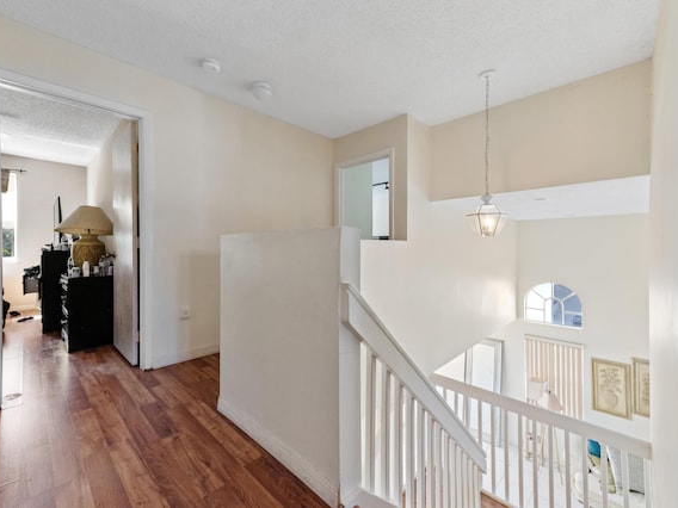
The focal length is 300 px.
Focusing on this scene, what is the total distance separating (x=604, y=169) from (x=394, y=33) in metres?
2.10

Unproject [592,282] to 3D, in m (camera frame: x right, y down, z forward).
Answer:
(4.51, 0.50, 5.45)

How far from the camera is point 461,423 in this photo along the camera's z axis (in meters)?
1.87

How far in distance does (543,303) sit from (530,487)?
317 centimetres

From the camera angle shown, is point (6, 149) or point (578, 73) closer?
point (578, 73)

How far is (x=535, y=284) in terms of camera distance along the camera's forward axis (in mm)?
6049

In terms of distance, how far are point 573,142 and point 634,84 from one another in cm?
53

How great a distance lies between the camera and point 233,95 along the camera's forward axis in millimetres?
2927

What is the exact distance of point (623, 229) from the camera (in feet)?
17.2

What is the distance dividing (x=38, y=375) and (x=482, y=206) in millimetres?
4114

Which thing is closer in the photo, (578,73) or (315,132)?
(578,73)

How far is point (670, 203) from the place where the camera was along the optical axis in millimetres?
1352

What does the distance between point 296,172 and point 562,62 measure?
2703 millimetres

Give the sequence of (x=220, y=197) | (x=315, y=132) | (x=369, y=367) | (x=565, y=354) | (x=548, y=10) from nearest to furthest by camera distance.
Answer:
(x=369, y=367) → (x=548, y=10) → (x=220, y=197) → (x=315, y=132) → (x=565, y=354)

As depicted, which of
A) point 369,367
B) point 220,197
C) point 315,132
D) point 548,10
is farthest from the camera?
point 315,132

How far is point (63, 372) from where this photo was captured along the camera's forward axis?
7.84ft

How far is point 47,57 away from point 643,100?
14.8 ft

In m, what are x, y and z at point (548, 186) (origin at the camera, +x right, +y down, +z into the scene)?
(1.97, -0.64, 2.87)

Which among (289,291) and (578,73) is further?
(578,73)

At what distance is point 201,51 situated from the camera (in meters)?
2.27

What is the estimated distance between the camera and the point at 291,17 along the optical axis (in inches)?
77.1

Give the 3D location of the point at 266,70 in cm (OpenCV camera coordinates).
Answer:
(-63, -158, 254)

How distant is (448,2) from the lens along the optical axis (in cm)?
186
